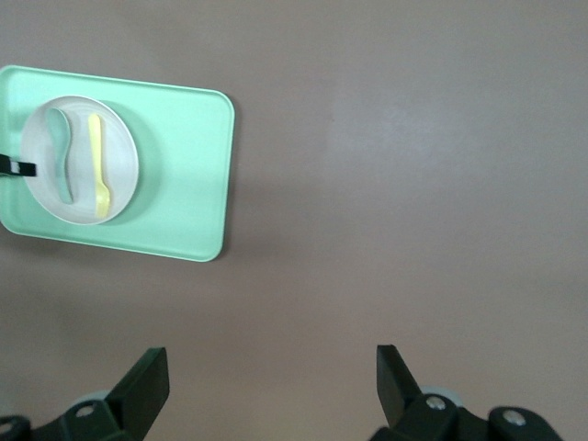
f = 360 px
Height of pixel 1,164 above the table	6.5 cm
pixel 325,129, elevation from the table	0.0 cm
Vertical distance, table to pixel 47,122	1.9 cm
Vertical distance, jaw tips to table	39.9 cm
